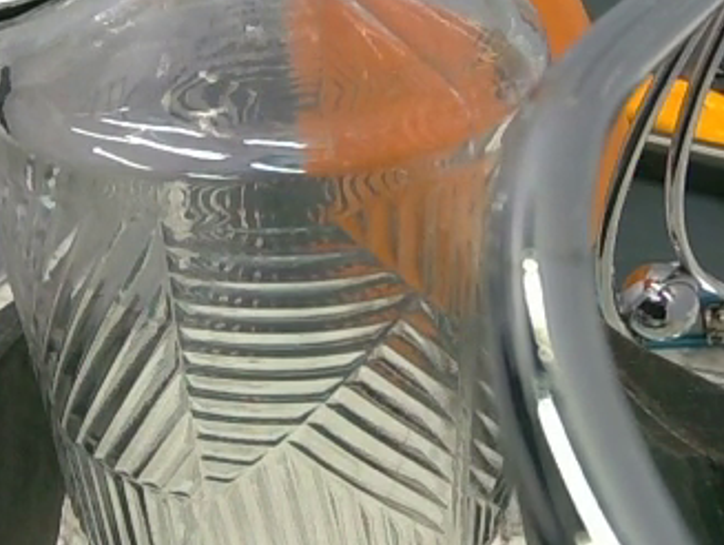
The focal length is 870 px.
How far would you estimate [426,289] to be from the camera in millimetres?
85

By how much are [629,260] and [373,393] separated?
32.4cm

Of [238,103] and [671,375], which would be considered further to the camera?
[671,375]

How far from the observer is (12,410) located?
0.112 metres

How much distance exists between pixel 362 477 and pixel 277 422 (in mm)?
12

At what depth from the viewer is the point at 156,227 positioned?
7.6 cm

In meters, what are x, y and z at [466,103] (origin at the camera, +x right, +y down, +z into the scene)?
(0.010, -0.016, 0.081)

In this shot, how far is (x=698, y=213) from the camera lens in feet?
1.286

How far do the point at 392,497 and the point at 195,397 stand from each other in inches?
0.98

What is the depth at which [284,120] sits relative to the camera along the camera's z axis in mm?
75

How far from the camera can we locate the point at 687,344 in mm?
399

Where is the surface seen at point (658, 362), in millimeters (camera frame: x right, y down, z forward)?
(35, 10, 105)

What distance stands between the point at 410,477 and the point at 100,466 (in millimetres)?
35

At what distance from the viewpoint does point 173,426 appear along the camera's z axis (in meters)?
0.090

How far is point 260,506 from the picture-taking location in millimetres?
95

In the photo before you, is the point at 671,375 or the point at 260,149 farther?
the point at 671,375

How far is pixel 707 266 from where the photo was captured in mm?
374

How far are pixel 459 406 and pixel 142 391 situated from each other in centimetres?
3.3

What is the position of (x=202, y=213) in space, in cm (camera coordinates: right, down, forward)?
(-1.4, -0.5, 7.4)

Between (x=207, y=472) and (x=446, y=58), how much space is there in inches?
1.93
